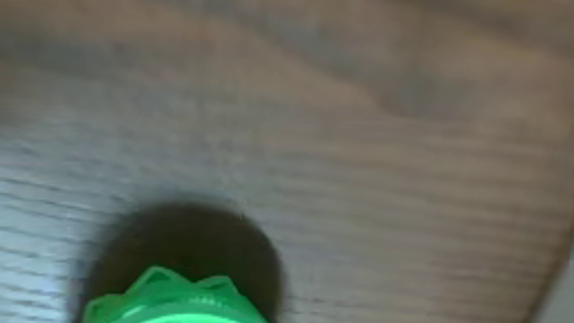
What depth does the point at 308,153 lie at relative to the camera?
6.55 inches

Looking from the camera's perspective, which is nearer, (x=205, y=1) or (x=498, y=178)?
(x=205, y=1)

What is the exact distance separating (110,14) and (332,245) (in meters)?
0.07

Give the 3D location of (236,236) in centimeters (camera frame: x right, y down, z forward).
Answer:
(-1.2, 1.7, 16.8)

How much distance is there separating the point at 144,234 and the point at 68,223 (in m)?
0.02

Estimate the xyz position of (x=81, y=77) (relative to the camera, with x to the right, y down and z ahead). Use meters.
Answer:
(-0.043, -0.018, 0.149)

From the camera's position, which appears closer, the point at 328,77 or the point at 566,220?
the point at 328,77

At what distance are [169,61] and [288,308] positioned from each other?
0.07 m

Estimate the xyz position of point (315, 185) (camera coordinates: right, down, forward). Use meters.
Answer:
(0.006, 0.006, 0.169)

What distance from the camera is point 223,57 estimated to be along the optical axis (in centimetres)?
15.6

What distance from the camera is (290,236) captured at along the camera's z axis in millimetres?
171

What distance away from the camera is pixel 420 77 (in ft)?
0.55

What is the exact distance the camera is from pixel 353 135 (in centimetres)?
16.8

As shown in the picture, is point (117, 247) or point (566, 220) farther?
point (566, 220)

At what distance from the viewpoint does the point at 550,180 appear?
18.4cm

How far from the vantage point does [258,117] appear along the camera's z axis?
0.16 meters

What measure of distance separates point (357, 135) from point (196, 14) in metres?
0.04

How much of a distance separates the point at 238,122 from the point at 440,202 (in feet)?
0.17

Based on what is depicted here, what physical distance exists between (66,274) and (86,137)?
0.107 ft

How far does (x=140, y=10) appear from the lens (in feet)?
0.49

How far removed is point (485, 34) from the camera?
169 mm
